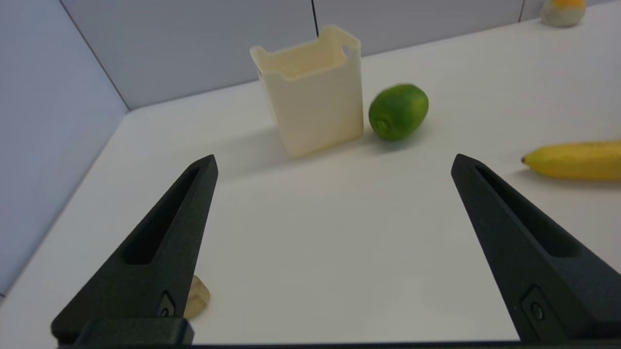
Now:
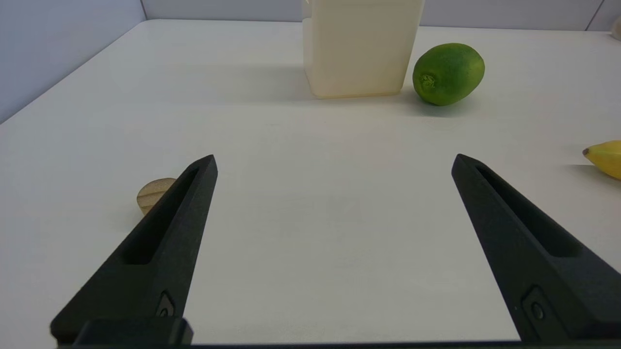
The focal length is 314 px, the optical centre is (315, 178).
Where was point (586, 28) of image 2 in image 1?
[519, 19]
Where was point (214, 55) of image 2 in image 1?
[196, 134]
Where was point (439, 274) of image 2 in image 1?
[416, 303]
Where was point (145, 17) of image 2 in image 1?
[128, 109]
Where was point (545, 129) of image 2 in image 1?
[490, 139]
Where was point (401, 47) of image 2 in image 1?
[352, 101]
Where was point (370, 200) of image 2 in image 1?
[352, 249]
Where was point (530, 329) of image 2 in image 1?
on the gripper
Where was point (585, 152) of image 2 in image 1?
[522, 160]
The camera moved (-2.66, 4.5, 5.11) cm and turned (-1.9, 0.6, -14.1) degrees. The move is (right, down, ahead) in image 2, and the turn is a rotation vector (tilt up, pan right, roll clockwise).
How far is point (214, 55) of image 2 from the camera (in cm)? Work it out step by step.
In image 1: (196, 134)
Lens distortion: small
Without the rotation = (196, 134) rotated by (1.9, -0.6, 14.1) degrees = (207, 95)
Parallax in y = 95 - 55 = 40 px
Pixels from centre = 95 - 178 = -83 px
Depth = (focal length · move down - pixels from centre · move ahead) / parallax = (314 · 4.5 - (-83) · 5.11) / 40 = (1413 - (-424.13)) / 40 = 1837.13 / 40 = 45.9 cm
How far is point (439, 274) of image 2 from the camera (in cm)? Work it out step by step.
In image 1: (416, 303)
Lens distortion: small
Without the rotation = (416, 303) rotated by (1.9, -0.6, 14.1) degrees = (379, 311)
Parallax in x = 379 - 439 = -60 px
Pixels from centre = 379 - 315 = 64 px
Depth = (focal length · move right - pixels from centre · move ahead) / parallax = (314 · (-2.66) - 64 · 5.11) / (-60) = (-835.24 - 327.04) / (-60) = -1162.28 / (-60) = 19.4 cm
